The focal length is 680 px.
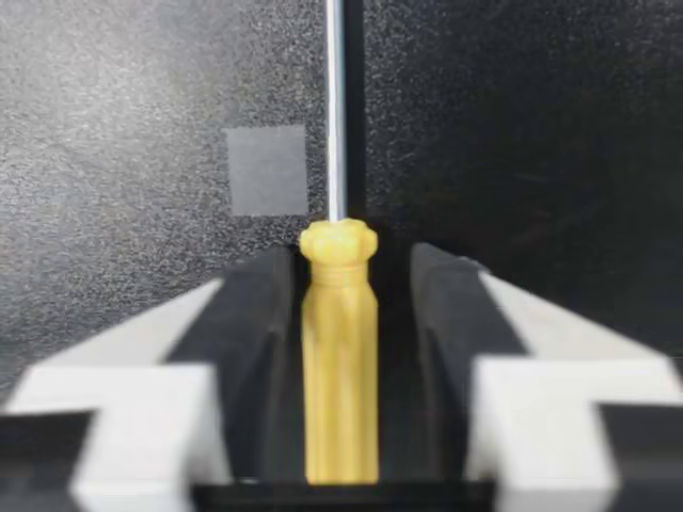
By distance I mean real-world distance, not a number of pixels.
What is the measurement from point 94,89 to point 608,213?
11.8 cm

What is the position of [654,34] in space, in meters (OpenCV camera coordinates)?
(0.065, -0.048, 0.140)

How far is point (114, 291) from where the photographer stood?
0.165 metres

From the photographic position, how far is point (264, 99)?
0.492 feet

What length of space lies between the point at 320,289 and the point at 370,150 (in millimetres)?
37

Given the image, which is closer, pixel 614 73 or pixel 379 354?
pixel 614 73

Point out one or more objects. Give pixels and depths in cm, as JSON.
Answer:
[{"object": "thin metal shaft", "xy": [336, 128], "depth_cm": 14.6}]

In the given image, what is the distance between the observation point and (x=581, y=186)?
149 millimetres

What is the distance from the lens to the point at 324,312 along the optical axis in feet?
0.432

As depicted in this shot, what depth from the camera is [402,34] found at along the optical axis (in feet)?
0.474

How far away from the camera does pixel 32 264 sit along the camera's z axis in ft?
0.543

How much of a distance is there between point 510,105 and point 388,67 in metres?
0.027

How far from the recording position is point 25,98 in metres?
0.155

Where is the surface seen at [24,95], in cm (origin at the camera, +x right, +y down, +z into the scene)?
(-7.2, -3.9, 15.5)

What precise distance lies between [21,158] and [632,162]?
13.8cm

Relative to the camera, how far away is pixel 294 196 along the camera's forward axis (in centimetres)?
15.5
